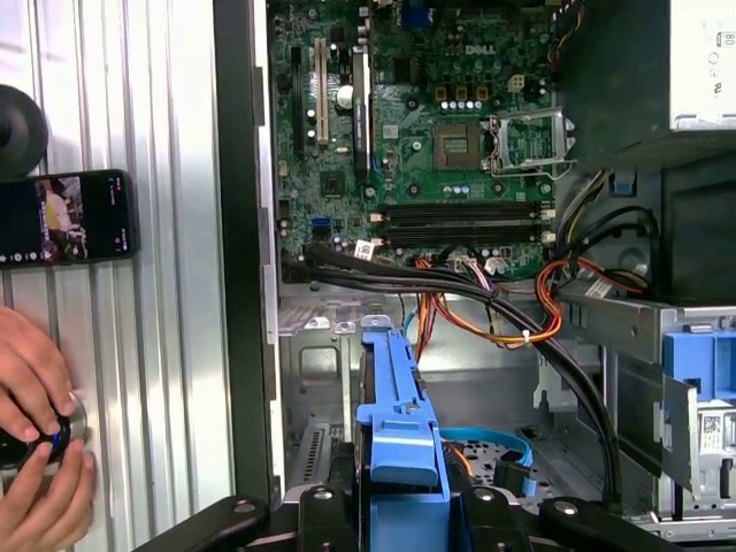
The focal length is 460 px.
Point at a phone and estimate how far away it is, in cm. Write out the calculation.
Position in the image: (73, 217)
Opposite edges: (63, 174), (69, 263)
Apparent size = √((69 - 63)² + (263 - 174)²) = 89 px
Real size ≈ 7.9 cm
Distance = focal length · real size / apparent size = 460 · 7.9 / 89 = 40.8 cm
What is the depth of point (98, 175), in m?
0.398
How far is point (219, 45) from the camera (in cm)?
23.9
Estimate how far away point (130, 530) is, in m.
0.431
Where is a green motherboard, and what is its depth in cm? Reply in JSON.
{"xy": [445, 71], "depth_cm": 39.8}
